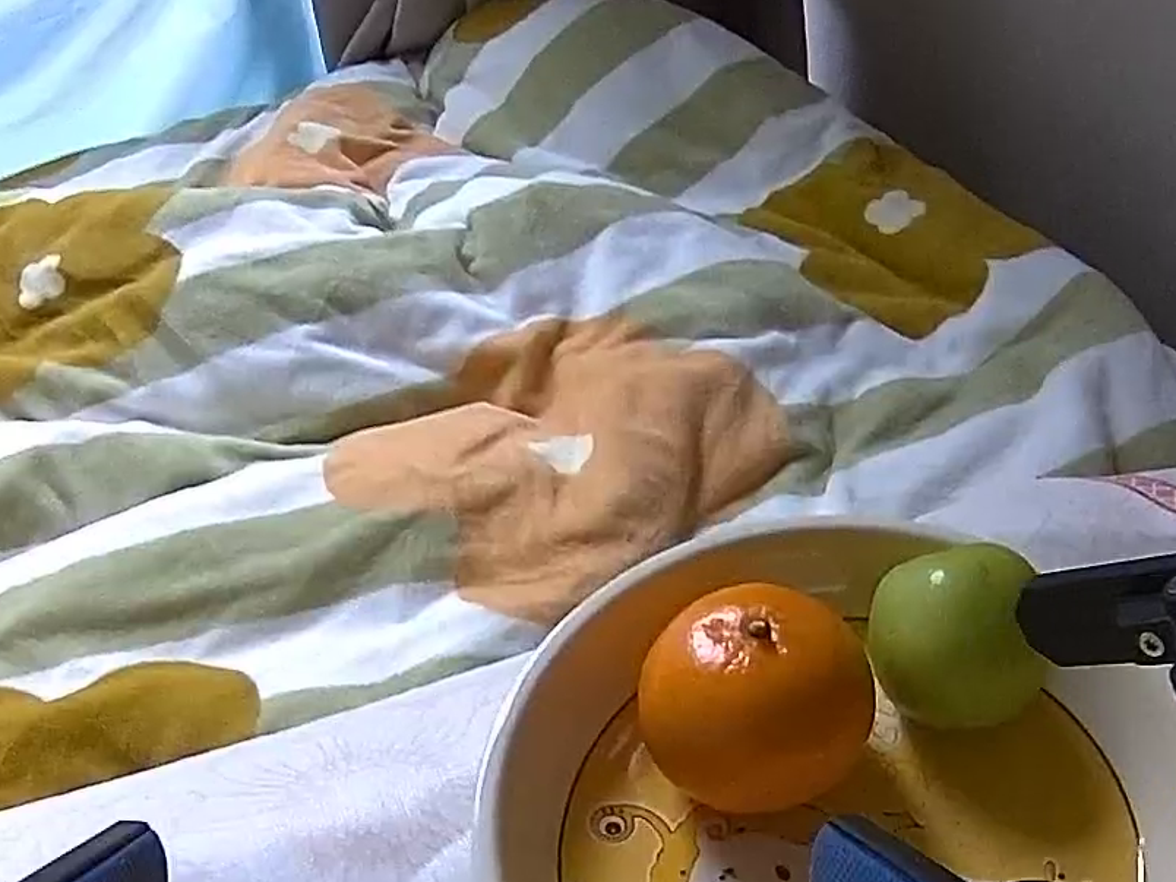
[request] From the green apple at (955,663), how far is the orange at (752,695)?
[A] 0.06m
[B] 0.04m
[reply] A
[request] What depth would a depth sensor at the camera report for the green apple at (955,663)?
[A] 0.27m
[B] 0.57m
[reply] A
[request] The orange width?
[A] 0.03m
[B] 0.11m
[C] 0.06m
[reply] C
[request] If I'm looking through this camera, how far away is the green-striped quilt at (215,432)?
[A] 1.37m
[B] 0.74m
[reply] B
